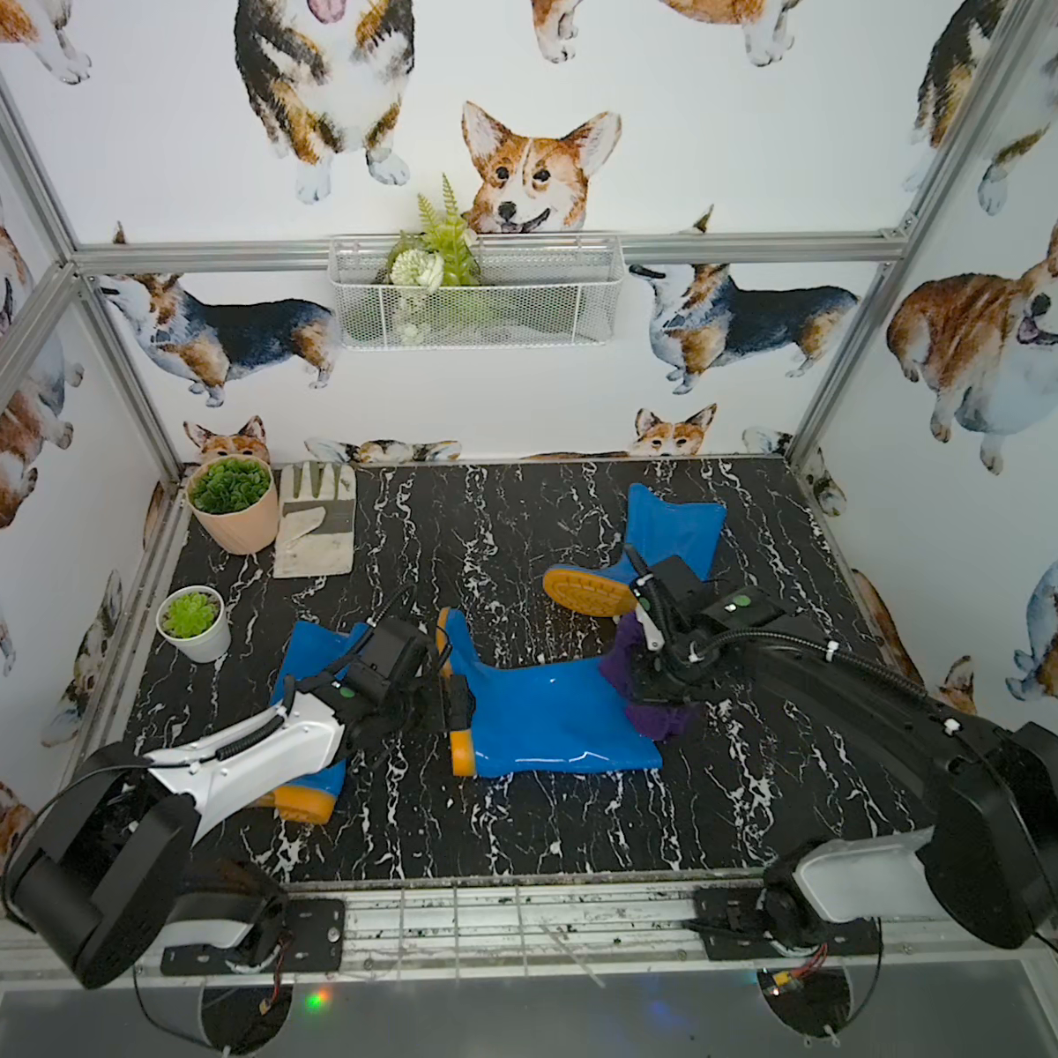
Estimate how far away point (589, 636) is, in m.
1.009
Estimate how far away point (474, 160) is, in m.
0.875
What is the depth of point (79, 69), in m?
0.782
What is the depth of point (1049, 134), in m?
0.756
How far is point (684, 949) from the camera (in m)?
0.746
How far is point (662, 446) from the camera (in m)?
1.266
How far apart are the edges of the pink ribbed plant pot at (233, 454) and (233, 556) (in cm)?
16.8
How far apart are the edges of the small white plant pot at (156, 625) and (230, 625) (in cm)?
9.9
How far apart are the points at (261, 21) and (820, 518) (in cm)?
115.3
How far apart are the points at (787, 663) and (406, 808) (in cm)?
51.8
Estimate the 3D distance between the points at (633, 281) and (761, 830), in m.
0.784
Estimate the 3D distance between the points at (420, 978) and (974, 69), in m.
1.253
